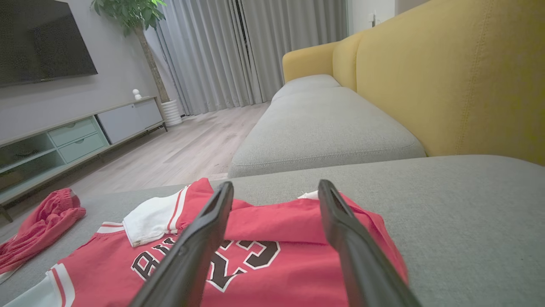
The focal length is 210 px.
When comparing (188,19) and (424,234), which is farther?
(188,19)

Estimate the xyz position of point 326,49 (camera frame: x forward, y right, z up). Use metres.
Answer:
(2.402, 0.619, 1.396)

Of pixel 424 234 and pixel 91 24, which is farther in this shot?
pixel 91 24

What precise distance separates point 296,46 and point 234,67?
105.9cm

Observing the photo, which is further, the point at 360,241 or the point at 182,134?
the point at 182,134

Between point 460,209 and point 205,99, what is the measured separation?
405.5cm

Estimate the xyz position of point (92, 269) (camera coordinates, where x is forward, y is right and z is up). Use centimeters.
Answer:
(25.2, -22.5, -12.3)

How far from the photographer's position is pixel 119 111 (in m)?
2.219

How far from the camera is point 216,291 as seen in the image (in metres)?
0.190

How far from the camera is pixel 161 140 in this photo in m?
2.557

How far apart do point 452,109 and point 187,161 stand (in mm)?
1684

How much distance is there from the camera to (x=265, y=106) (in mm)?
3232

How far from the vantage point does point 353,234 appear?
76 millimetres

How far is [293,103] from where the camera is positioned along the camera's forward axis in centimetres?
111.0

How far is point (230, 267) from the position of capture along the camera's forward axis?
22.9 centimetres

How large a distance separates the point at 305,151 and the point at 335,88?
39.01 inches

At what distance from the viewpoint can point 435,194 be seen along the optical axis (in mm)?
285

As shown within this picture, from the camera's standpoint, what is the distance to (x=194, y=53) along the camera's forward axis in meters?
3.465

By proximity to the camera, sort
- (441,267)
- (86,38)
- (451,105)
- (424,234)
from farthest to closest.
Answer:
(86,38) > (451,105) > (424,234) > (441,267)

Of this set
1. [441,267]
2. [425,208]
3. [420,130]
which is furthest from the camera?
[420,130]

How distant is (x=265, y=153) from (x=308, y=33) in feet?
10.653

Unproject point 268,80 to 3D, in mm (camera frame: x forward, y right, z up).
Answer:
(3498, -72, 1506)

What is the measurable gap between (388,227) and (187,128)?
10.033ft
